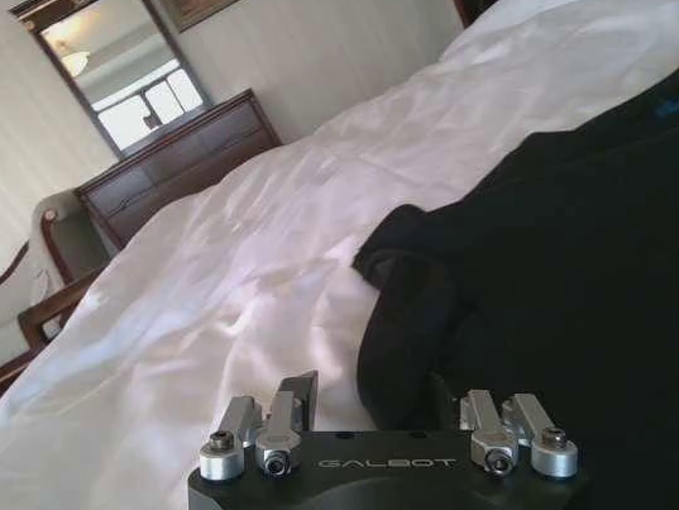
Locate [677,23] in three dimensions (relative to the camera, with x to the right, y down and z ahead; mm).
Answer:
(365, -250, 542)

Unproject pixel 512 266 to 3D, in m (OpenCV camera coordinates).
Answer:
(0.091, 0.006, 0.260)

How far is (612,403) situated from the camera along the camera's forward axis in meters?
0.166

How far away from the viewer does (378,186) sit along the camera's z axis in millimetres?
500

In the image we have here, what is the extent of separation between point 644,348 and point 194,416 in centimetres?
23.2

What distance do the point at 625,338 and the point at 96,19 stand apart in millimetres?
3491

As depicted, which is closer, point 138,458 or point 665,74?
point 138,458

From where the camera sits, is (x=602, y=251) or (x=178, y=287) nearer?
(x=602, y=251)

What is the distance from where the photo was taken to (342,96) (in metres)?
3.422

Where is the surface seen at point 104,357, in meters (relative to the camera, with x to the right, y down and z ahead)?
(-0.244, 0.106, 0.514)

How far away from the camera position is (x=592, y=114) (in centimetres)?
39.2

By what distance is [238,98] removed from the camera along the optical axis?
2842mm

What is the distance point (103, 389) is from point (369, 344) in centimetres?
26.2

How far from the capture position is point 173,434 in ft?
0.917

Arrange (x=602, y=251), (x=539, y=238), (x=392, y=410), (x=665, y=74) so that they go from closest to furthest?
1. (x=392, y=410)
2. (x=602, y=251)
3. (x=539, y=238)
4. (x=665, y=74)

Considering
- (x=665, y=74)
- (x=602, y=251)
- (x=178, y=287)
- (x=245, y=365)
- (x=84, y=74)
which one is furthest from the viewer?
(x=84, y=74)

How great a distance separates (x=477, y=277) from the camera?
0.865ft

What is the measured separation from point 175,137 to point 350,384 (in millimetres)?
2836

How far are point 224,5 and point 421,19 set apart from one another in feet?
4.270

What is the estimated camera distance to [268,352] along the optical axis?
11.52 inches

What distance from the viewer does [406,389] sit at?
20.9 centimetres

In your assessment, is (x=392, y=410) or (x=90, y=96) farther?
(x=90, y=96)

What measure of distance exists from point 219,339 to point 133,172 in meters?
2.697
